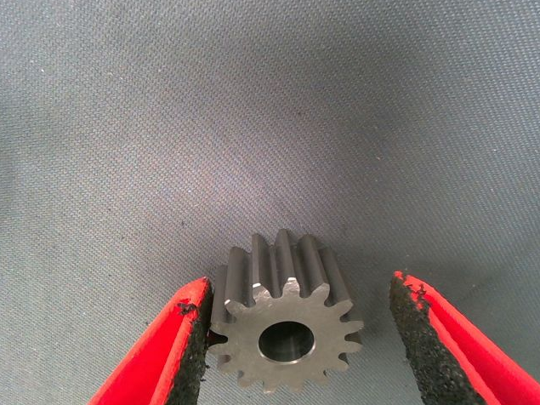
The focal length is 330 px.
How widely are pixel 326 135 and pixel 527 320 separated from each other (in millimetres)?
111

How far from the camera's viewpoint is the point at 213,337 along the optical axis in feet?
0.276

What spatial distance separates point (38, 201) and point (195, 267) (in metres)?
0.050

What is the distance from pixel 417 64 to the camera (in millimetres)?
85

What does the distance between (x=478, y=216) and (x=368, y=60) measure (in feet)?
0.206

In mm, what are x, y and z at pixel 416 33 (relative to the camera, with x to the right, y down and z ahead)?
(38, -44, 82)

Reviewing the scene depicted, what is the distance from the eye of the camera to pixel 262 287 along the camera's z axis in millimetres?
77

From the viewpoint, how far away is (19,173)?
92 millimetres

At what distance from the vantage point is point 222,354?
0.278 ft

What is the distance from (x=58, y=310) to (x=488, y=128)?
0.150 meters

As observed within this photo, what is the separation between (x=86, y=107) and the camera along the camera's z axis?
0.086 metres

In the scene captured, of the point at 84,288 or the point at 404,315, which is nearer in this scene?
the point at 404,315

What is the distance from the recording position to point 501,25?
0.270ft

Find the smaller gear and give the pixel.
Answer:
(287, 325)

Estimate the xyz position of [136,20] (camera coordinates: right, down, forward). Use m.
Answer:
(-0.032, -0.044, 0.078)

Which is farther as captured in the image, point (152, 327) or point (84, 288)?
point (84, 288)

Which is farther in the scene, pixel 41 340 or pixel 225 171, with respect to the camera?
pixel 41 340

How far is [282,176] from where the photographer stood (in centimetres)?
9.7
